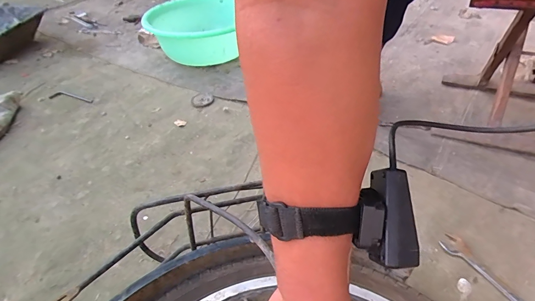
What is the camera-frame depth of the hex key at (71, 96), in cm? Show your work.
Opposite edges: (49, 95), (93, 100)
Actual size parallel to the image plane ≈ 11.9 cm
Size in the image = sqrt((93 - 49)^2 + (100 - 95)^2) = 44 px
Focal length ≈ 330 px
Depth = focal length * actual size / size in the image = 330 * 11.9 / 44 = 89.2 cm
